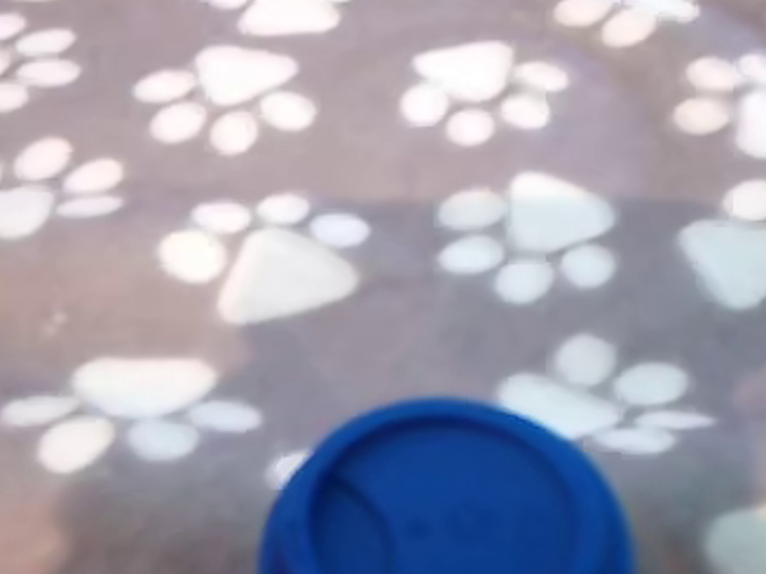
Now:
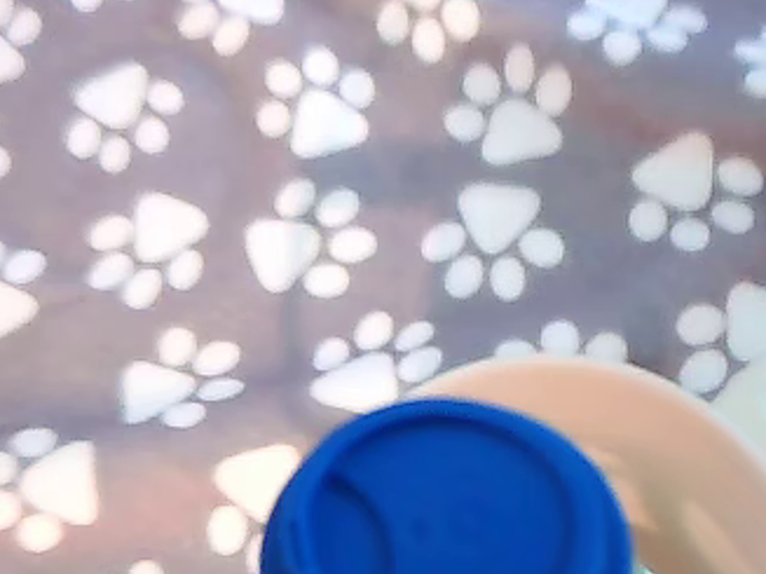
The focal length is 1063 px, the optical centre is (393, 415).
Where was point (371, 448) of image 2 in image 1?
moved
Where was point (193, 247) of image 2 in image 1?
[597, 240]
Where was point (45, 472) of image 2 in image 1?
hidden
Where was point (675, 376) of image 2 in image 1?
out of view
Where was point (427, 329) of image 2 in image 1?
out of view
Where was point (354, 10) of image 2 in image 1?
out of view
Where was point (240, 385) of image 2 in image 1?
[708, 422]
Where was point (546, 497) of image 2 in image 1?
moved
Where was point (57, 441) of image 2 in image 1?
hidden
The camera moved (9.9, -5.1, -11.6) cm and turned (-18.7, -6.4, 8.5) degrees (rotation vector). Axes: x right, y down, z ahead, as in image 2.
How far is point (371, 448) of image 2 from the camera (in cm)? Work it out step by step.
In image 1: it moved, so can't triangulate
Depth ~ 9.7 cm
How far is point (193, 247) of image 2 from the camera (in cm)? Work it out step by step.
In image 1: (597, 240)
Lens distortion: small
Without the rotation = (597, 240) rotated by (18.7, 6.4, -8.5) degrees = (697, -207)
Parallax in x = 697 - 193 = 504 px
Pixels from centre = 697 - 393 = 304 px
Depth = (focal length * move right - pixels from centre * move ahead) / parallax = (1063 * 9.9 - 304 * (-11.6)) / 504 = (10523.7 - (-3526.4)) / 504 = 14050.1 / 504 = 27.9 cm
